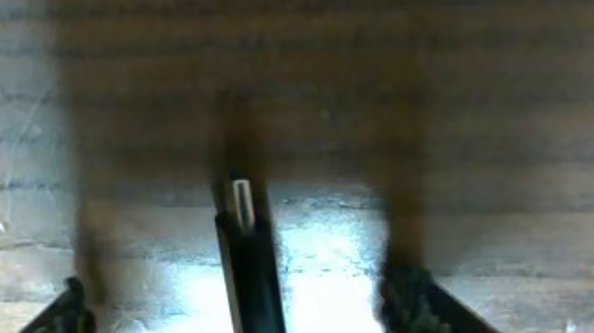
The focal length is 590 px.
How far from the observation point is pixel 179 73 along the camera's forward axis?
0.080 m

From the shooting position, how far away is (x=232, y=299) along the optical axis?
0.301ft

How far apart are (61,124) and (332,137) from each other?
0.040m

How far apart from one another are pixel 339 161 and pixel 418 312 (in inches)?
0.95

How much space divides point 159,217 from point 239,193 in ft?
0.047

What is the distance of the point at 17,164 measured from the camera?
0.086 metres

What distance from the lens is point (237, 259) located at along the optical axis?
0.290 ft

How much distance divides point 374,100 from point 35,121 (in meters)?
0.049

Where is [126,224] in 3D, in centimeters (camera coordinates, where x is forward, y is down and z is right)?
(9.2, 0.9, -2.7)

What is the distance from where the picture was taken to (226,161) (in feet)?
0.286

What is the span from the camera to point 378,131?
86mm

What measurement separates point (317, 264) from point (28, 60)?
0.177 ft

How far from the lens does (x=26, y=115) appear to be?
0.270 ft

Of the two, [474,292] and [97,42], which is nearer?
[97,42]

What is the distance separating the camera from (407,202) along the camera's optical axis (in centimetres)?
9.1

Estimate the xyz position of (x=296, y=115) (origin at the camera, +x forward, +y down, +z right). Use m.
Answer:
(0.084, -0.007, 0.000)

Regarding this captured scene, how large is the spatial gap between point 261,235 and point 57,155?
0.033 m

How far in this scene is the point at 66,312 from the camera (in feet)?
0.292

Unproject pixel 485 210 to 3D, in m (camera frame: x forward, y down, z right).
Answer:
(0.093, 0.006, 0.028)
